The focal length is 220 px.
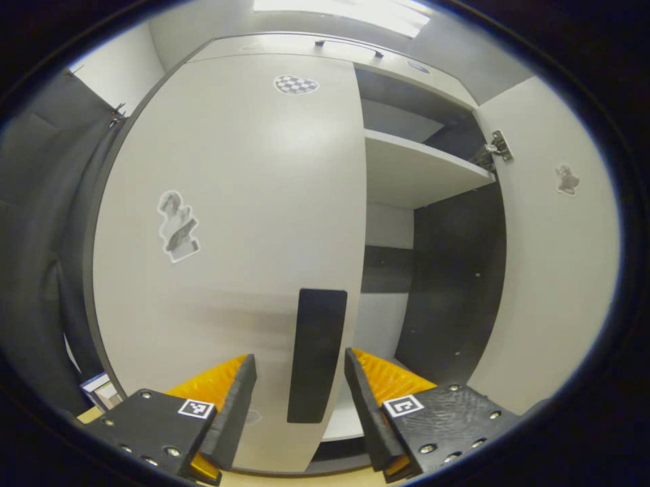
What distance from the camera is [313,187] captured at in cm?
16.9

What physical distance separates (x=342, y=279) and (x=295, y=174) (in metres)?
0.10

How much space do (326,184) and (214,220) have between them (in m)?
0.10

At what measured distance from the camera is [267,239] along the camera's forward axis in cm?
15.8

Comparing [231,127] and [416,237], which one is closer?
[231,127]

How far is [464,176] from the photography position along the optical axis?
0.940 ft

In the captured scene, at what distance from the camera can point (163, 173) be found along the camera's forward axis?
0.14 meters

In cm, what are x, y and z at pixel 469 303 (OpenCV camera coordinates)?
(26.8, 12.0, 31.7)

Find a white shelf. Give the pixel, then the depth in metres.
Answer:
(420,169), 0.297 metres

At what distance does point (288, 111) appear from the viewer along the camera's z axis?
6.72 inches

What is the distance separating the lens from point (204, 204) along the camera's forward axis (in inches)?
5.87

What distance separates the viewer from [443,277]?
1.343 feet

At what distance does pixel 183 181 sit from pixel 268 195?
0.250 ft

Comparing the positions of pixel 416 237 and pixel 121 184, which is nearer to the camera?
pixel 121 184

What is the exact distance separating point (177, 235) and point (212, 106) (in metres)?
0.15

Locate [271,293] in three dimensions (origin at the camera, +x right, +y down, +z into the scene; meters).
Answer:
(-0.039, 0.043, 0.155)

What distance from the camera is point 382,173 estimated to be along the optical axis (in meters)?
0.34

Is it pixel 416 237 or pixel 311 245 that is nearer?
pixel 311 245
